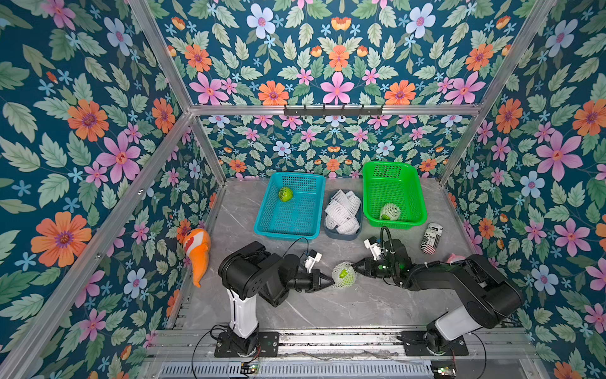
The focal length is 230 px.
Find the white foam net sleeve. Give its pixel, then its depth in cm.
(394, 212), 99.9 cm
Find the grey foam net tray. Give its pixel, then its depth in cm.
(359, 214), 104.7 cm
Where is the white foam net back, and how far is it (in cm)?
(341, 210), 102.8 cm
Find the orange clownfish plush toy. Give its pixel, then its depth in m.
(197, 243), 0.901 m
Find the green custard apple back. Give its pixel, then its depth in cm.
(286, 195), 108.7 cm
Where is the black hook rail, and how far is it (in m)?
(305, 111), 0.939 m
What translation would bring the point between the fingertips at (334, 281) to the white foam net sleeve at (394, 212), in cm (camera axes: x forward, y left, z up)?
14.3, -26.5, 25.0
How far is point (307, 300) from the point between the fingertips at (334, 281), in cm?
12.0
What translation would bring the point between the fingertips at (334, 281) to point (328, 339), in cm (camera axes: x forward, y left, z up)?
-9.1, 2.7, -16.1
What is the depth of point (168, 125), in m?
0.85
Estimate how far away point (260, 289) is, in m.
0.54
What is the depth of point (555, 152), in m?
0.68
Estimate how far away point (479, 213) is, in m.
1.00
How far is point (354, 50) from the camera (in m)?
0.79
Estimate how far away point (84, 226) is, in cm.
55.3
